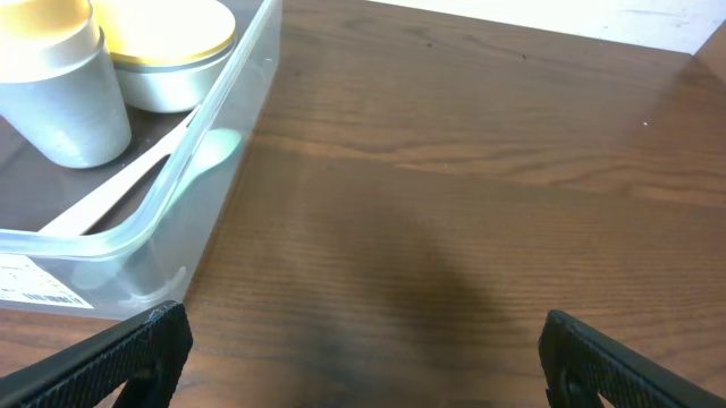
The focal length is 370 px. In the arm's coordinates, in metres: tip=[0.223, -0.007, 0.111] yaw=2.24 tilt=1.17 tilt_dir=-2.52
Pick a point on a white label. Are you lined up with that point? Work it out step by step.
White label: pixel (41, 282)
Where the gripper would land, going straight down: below the image
Offset right in the image ≈ -0.144 m
Offset up in the image ≈ 0.049 m
Image right, in the arm's axes = (cos(yaw), sin(yaw)) = (cos(2.24), sin(2.24)) = (-0.620, 0.784)
Image up, in the arm's axes = (-sin(yaw), cos(yaw)) = (-0.784, -0.620)
Move = offset right * image right + offset up * image up = -0.144 * (-0.620, 0.784) + 0.049 * (-0.784, -0.620) = (0.051, -0.143) m
Goal = tip + move = (0.223, -0.007) + (0.051, -0.143) = (0.274, -0.150) m
Length of the move = sqrt(0.051^2 + (-0.143)^2) = 0.152 m
Lined up (within 0.02 m)? 0.152 >= 0.02, so no
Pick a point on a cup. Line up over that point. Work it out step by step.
Cup: pixel (62, 84)
Where the gripper would land, going straight down: below the image
Offset right in the image ≈ -0.173 m
Offset up in the image ≈ 0.156 m
Image right, in the arm's axes = (cos(yaw), sin(yaw)) = (cos(2.24), sin(2.24)) = (-0.620, 0.784)
Image up, in the arm's axes = (-sin(yaw), cos(yaw)) = (-0.784, -0.620)
Move = offset right * image right + offset up * image up = -0.173 * (-0.620, 0.784) + 0.156 * (-0.784, -0.620) = (-0.015, -0.232) m
Goal = tip + move = (0.223, -0.007) + (-0.015, -0.232) = (0.208, -0.239) m
Length of the move = sqrt((-0.015)^2 + (-0.232)^2) = 0.232 m
Lined up before the move (within 0.02 m)? 0.232 >= 0.02, so no
